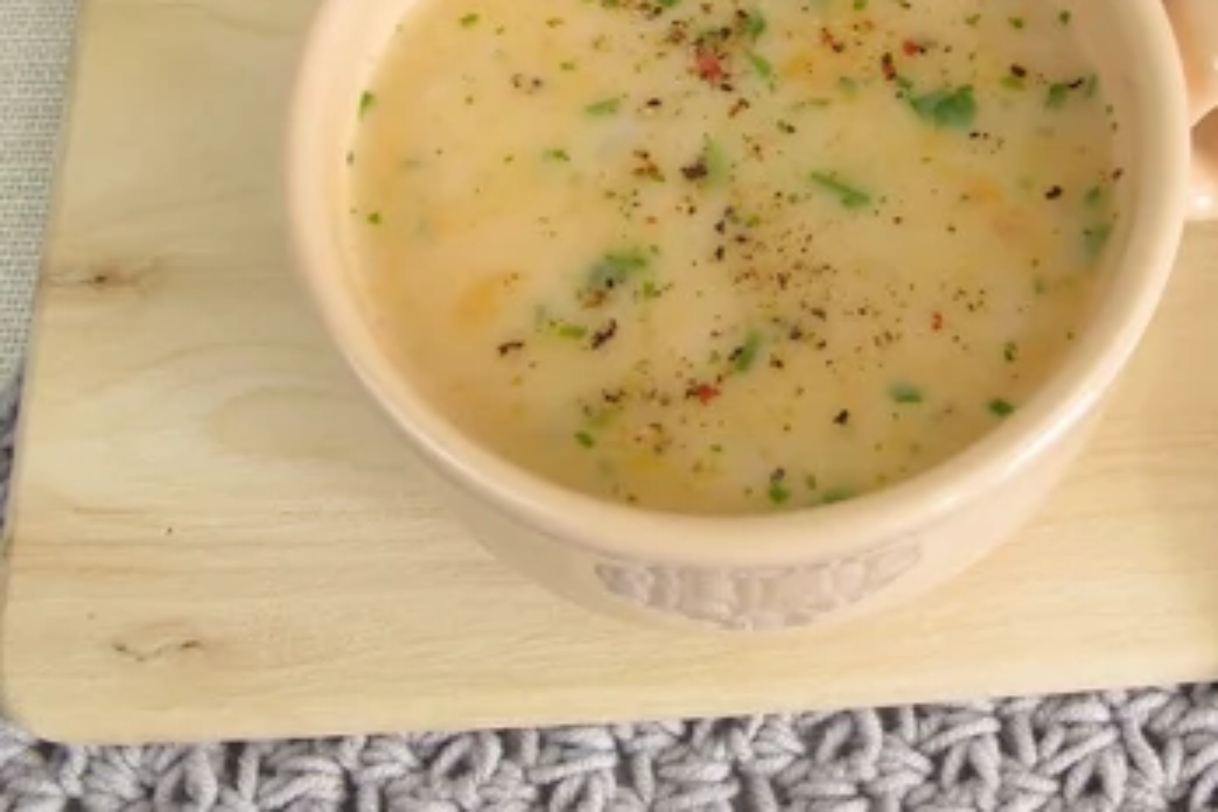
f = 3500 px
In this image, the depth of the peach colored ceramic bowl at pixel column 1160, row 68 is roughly 18.2 inches.
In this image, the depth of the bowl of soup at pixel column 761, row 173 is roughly 18.8 inches.
